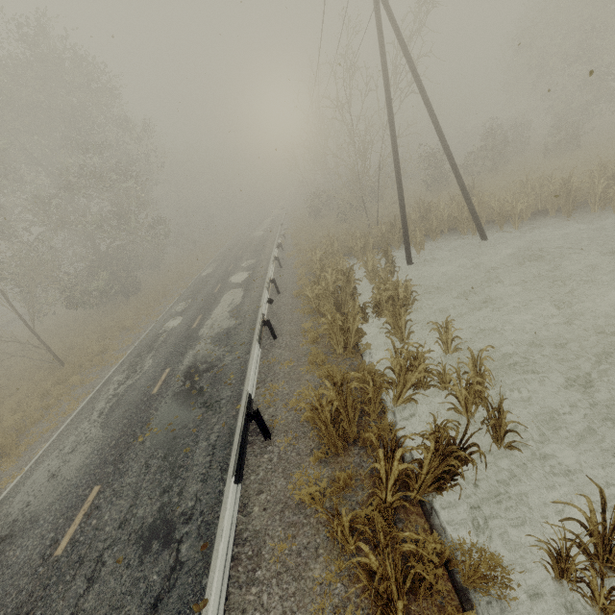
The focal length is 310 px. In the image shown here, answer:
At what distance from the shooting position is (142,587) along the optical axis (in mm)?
5277

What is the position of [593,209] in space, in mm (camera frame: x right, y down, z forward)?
(12870, -4434, 13844)

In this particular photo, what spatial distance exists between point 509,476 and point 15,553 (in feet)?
34.3

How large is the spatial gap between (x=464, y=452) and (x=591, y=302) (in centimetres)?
744

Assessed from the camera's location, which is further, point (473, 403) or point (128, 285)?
point (128, 285)

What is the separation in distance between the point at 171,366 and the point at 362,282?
9.57 m

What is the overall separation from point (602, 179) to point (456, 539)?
16026 millimetres

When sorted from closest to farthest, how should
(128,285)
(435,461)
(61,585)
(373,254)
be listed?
1. (435,461)
2. (61,585)
3. (373,254)
4. (128,285)

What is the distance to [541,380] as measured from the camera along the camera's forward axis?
24.2 feet

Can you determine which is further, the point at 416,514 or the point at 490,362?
the point at 490,362

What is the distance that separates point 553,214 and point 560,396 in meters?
12.4

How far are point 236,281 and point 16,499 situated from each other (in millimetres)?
14818

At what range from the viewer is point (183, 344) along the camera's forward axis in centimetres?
1409

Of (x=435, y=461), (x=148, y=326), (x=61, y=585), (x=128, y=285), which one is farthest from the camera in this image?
(x=128, y=285)

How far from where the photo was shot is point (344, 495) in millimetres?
5832

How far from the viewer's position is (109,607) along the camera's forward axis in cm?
514

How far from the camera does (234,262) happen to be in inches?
1045

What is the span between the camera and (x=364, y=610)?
4297 mm

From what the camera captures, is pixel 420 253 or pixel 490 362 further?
pixel 420 253

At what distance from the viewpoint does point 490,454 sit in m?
6.23

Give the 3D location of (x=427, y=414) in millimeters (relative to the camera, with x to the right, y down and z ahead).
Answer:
(2930, 2624, 7531)

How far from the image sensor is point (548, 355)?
26.1 ft

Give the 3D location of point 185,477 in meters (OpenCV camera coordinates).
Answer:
(-2.83, 3.95, 7.16)
